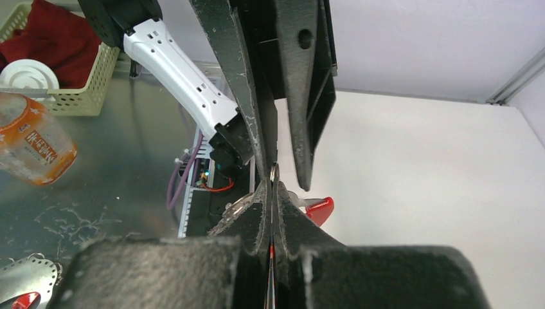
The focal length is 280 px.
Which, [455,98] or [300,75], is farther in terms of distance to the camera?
[455,98]

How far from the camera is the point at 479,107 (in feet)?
2.48

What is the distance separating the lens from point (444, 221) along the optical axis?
21.86 inches

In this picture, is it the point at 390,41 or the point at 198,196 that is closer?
the point at 198,196

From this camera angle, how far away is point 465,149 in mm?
666

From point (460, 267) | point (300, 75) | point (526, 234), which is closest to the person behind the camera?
point (460, 267)

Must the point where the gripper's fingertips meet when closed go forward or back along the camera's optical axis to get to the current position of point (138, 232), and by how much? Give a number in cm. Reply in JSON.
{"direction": "forward", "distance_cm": 31.6}

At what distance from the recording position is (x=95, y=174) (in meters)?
0.51

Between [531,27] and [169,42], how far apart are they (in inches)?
31.50

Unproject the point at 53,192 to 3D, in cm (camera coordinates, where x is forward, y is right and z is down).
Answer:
(48.3, -39.2, 6.7)

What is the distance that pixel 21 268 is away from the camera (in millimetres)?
412

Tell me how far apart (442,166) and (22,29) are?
1.00 metres

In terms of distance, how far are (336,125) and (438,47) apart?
329 mm

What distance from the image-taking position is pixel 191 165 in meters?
0.55

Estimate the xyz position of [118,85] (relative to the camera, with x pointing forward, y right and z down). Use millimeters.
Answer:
(638, -363, -160)

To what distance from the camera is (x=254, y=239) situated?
2.91 inches

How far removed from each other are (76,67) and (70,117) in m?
0.12

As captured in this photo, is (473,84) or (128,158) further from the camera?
(473,84)

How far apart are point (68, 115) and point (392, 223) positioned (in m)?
0.69

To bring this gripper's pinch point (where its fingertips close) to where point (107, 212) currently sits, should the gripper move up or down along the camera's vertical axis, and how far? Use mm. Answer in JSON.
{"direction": "down", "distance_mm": 83}

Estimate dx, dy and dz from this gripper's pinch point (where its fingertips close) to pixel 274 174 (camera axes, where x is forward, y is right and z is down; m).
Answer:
(0.008, 0.002, -0.006)

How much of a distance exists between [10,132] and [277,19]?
45.0cm

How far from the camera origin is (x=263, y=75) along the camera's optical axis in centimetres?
18.0

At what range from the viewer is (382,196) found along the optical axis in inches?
22.40

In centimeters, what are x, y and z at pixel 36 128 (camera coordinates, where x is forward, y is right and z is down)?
(41.7, -36.2, -4.0)

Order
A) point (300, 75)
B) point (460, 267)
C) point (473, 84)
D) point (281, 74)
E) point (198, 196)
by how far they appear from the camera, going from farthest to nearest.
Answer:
point (473, 84)
point (198, 196)
point (281, 74)
point (300, 75)
point (460, 267)

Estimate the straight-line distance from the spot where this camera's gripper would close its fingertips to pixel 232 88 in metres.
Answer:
0.06
